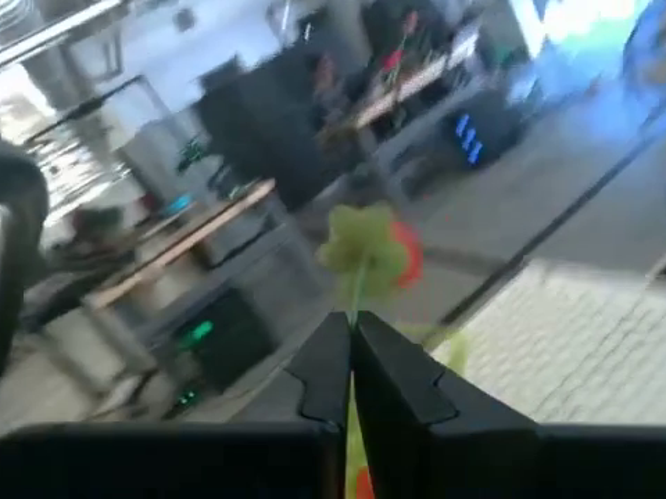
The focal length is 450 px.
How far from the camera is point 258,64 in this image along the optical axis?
3584 mm

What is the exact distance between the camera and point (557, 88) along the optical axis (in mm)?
3772

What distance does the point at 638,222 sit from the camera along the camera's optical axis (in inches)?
81.46

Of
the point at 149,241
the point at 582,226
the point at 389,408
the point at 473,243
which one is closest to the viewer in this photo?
the point at 389,408

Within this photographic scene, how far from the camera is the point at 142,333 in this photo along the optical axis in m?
2.81

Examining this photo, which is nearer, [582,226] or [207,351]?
[582,226]

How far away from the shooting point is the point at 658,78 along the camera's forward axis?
2.77m

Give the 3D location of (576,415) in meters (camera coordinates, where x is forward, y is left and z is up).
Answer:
(0.216, -0.116, -0.079)

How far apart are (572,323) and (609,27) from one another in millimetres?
4420

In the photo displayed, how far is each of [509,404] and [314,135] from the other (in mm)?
3567

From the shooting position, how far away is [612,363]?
9.06 inches

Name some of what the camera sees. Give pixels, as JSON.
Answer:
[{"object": "small red berry", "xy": [411, 255]}]

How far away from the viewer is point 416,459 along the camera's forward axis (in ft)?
0.20

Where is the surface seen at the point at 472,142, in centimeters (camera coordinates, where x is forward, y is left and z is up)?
(372.5, -113.6, 87.9)

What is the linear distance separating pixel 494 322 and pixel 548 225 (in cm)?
241.1

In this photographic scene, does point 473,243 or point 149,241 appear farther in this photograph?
point 149,241

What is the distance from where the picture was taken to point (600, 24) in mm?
3712

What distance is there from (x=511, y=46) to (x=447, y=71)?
573 millimetres
